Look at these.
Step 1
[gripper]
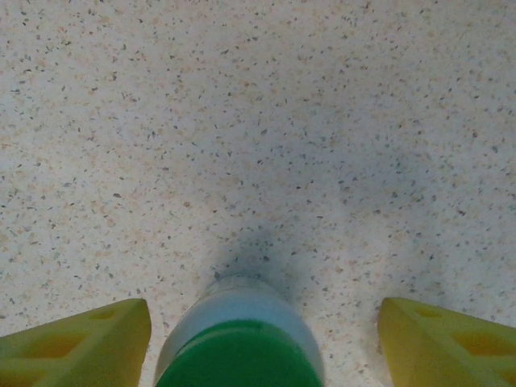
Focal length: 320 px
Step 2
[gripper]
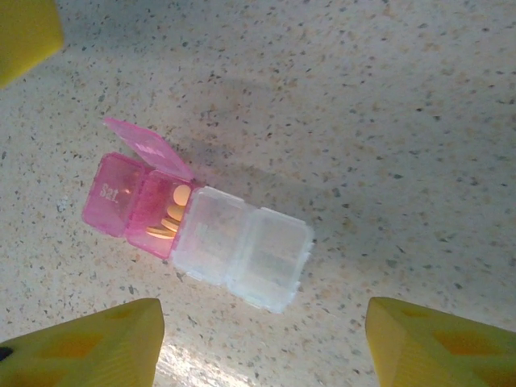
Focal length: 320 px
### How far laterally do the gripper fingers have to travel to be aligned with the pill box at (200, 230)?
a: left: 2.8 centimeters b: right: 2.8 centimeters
a: left: 2.8 centimeters

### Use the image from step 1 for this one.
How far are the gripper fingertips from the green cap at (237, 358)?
1.9 centimeters

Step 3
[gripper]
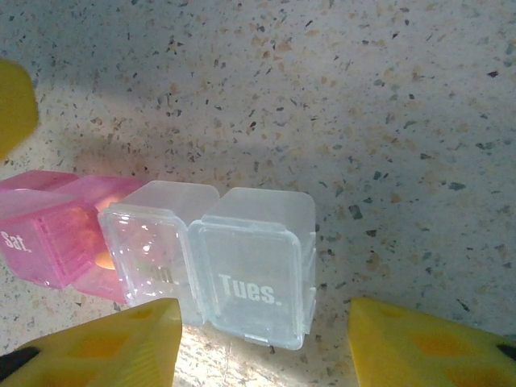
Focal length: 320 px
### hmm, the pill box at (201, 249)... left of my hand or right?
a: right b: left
b: left

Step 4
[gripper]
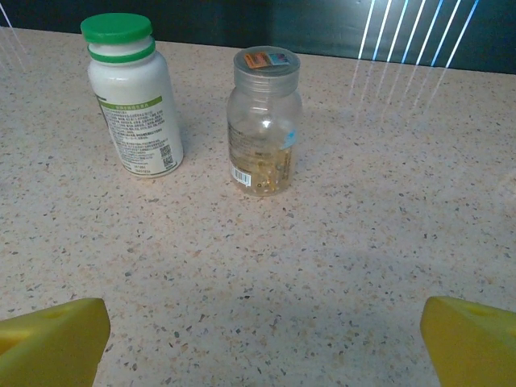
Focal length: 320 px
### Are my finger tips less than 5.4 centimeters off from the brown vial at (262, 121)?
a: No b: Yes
a: No

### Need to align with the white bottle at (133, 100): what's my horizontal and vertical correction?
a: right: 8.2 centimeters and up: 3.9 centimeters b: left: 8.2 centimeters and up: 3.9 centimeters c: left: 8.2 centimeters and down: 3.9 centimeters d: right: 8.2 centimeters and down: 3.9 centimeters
b: left: 8.2 centimeters and up: 3.9 centimeters

